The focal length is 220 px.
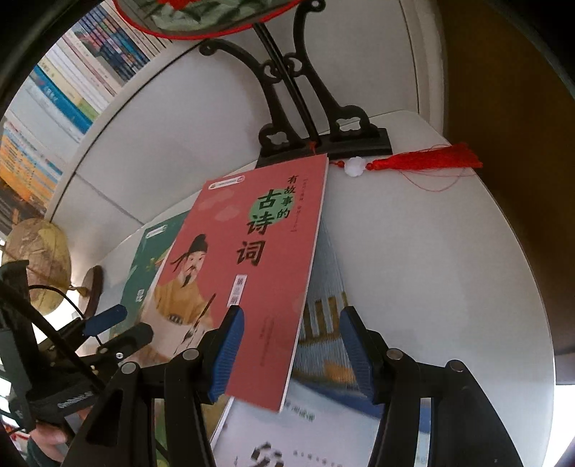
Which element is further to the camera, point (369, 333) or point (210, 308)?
point (210, 308)

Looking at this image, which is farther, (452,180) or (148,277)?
(148,277)

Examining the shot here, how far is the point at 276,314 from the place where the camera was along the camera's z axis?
0.444 ft

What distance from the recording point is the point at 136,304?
0.726ft

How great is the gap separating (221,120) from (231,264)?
0.167 m

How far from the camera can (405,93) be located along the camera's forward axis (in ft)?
0.631

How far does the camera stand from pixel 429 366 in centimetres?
6.5

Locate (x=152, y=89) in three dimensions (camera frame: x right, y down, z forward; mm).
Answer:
(-147, -174, 154)

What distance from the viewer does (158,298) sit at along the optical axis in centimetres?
19.0

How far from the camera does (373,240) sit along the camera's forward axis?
158mm

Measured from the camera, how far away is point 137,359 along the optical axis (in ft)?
0.548

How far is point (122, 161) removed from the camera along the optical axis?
217 mm

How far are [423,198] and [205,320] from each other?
0.199m

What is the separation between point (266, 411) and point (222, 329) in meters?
0.072

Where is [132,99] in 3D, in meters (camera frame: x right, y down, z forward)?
(-0.175, -0.170, 0.153)

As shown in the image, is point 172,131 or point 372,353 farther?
point 172,131

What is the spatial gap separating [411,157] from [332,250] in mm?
118
